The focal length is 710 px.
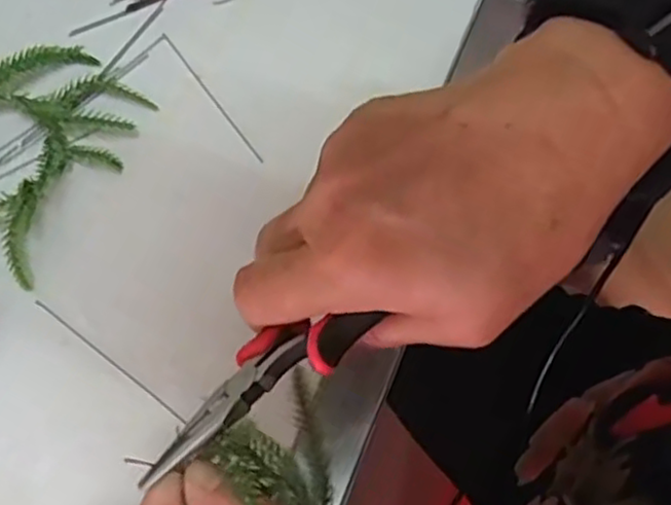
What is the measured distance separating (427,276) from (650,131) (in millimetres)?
74

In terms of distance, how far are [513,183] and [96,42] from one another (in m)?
0.289

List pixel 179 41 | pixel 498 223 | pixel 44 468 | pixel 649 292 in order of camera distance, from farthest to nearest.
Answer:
pixel 649 292 → pixel 179 41 → pixel 44 468 → pixel 498 223

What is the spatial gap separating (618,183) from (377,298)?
75mm

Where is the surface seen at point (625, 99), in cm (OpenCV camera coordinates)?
(8.1, -4.3, 20.3)

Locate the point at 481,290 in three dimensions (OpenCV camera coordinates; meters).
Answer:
(0.042, 0.011, 0.207)

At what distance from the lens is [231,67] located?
39.7 centimetres

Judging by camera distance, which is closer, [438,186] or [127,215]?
[438,186]

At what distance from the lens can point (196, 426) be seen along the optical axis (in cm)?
22.9

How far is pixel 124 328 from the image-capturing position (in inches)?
13.49

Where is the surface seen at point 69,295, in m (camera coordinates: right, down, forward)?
(-0.132, 0.021, 0.348)

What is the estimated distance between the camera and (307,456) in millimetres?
269

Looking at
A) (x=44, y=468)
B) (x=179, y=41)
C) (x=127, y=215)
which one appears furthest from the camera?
(x=179, y=41)

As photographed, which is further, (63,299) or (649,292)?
(649,292)

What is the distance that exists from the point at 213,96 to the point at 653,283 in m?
0.651

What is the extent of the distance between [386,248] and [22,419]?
221mm

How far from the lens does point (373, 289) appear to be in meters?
0.210

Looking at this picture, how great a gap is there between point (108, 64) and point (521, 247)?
0.925ft

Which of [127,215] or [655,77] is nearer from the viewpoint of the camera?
[655,77]

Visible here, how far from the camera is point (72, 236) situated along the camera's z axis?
14.15 inches

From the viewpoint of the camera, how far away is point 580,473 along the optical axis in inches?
14.98

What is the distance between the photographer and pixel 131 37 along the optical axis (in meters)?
0.402

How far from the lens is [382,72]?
0.396m
